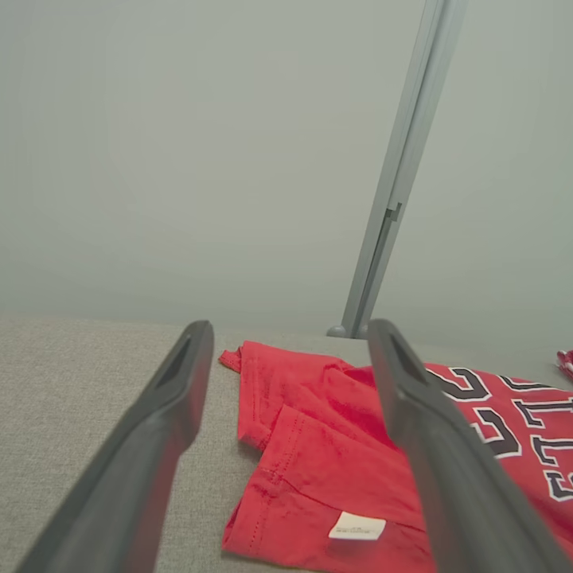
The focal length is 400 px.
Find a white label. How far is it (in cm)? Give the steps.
Location: (360, 528)
Opposite edges: (335, 525), (383, 528)
Apparent size = √((383 − 335)² + (528 − 525)²) = 48 px
Actual size ≈ 2.7 cm
Distance = focal length × actual size ÷ apparent size = 400 × 2.7 ÷ 48 = 22.5 cm
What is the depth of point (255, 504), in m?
0.223
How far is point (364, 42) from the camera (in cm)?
61.0
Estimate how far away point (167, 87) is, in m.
0.588
